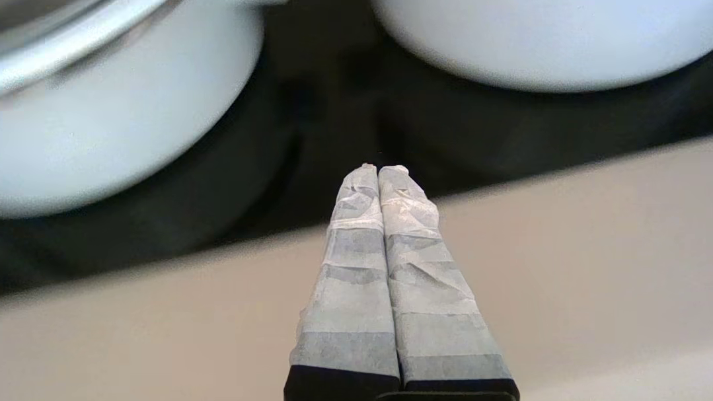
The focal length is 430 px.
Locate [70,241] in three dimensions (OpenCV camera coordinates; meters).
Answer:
(-0.212, 0.030, 0.308)

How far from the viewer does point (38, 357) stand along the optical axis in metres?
0.263

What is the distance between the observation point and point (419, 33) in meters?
0.356

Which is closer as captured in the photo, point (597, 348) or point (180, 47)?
point (597, 348)

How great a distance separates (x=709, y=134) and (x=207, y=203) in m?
0.366

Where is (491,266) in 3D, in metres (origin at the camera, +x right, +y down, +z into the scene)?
(0.085, 0.042, 0.274)

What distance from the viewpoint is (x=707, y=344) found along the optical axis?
24.1cm

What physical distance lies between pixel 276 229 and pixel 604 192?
226mm

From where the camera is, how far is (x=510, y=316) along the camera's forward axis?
25.7 cm

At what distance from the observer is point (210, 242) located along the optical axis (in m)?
0.299

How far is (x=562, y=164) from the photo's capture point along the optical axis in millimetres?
310

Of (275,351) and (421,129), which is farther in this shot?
(421,129)

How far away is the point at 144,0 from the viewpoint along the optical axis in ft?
0.811

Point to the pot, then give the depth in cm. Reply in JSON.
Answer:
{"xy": [546, 22], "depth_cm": 29.5}

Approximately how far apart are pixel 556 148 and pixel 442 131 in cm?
8.3

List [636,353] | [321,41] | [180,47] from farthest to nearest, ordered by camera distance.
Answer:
[321,41]
[180,47]
[636,353]

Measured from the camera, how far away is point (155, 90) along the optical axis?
29.5 cm

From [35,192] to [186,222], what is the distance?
119 millimetres
